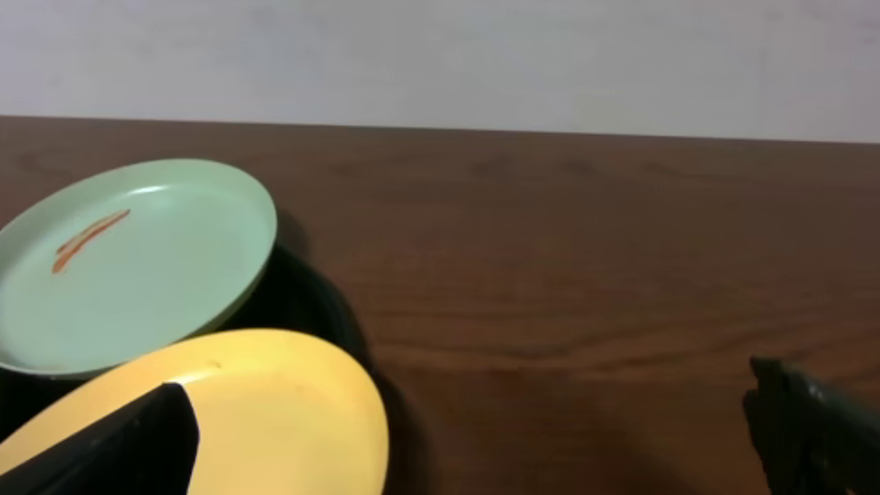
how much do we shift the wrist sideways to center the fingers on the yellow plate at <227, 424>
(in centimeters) left by 11 centimeters
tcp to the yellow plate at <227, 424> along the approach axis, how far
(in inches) about 5 inches
